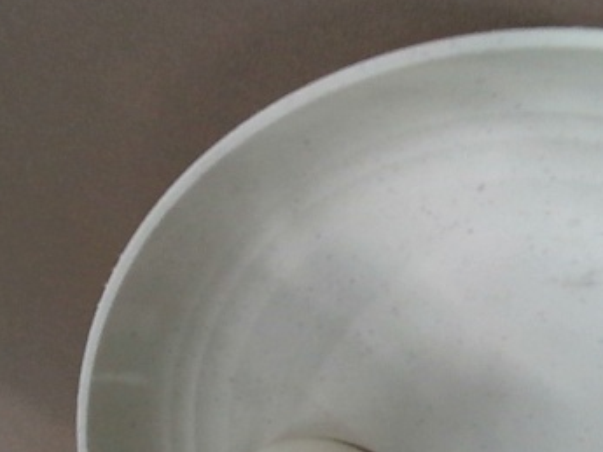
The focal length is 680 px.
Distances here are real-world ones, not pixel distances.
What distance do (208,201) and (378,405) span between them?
0.062 m

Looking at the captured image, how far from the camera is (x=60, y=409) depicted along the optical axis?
18.8 centimetres

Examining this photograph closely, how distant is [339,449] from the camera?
0.516 ft

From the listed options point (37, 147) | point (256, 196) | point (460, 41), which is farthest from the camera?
point (37, 147)

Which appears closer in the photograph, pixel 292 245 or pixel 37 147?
pixel 292 245

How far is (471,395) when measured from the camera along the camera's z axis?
0.146 meters

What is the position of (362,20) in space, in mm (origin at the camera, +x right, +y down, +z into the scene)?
(13, -41, 140)

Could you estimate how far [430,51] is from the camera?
4.29 inches

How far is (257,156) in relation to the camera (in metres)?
0.129

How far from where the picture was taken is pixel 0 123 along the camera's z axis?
6.77 inches

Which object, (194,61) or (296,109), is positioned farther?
(194,61)

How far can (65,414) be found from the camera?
0.188m

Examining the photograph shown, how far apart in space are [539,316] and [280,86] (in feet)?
0.240

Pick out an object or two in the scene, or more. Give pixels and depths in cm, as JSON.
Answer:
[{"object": "plate", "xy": [560, 334], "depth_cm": 13.7}]

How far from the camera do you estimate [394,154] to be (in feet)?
0.447

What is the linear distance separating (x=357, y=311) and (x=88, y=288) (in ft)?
0.235

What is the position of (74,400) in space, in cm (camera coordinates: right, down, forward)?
(-6.2, 4.8, 18.6)
